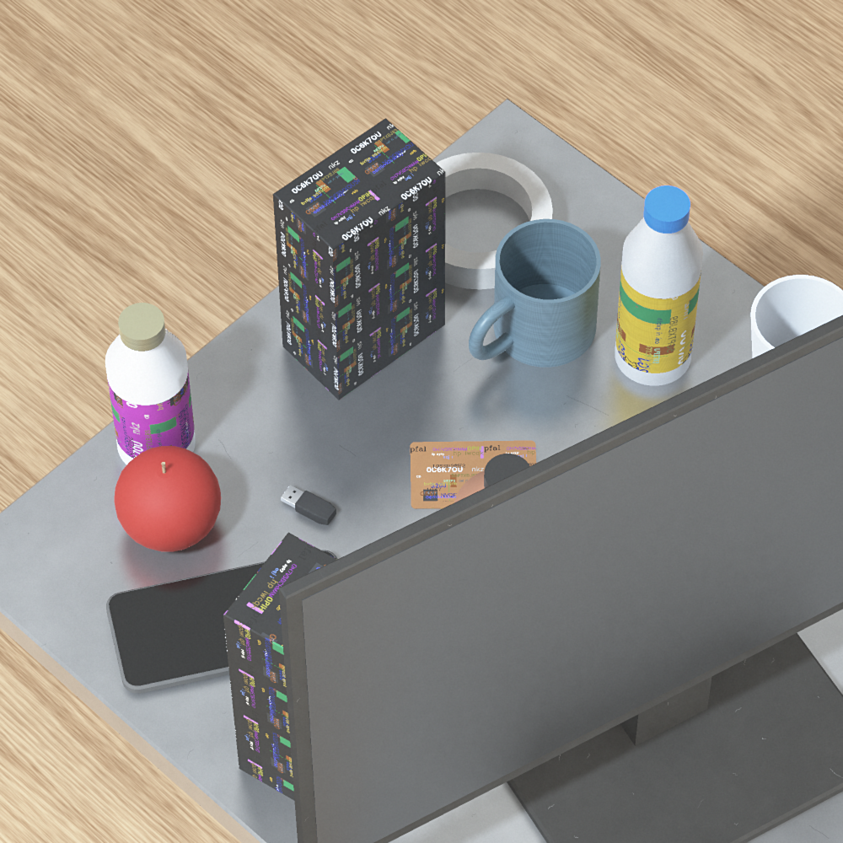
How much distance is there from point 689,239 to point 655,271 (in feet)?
0.101

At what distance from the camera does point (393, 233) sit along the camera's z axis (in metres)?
2.173

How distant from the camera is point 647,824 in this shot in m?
2.079

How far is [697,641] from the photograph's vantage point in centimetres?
201.5

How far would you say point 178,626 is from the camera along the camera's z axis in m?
2.164

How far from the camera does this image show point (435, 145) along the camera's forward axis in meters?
3.327

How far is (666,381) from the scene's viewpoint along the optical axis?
2.279 metres

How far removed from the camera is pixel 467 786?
200.0cm

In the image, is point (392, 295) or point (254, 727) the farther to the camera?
point (392, 295)

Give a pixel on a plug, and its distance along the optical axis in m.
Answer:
(309, 505), 2.215 m

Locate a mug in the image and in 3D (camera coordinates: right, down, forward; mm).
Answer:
[542,295], at (85, -89, 2320)

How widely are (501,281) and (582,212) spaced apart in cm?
15.1

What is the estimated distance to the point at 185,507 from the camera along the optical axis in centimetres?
215.9

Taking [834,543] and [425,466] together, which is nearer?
[834,543]

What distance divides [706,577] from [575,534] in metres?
0.157

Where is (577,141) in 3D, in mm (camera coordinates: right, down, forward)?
(158, -284, 3330)

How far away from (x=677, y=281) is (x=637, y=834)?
0.372 metres

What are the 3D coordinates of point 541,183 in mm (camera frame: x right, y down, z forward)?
(86, -170, 2351)

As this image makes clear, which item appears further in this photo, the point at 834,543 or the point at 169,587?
the point at 169,587
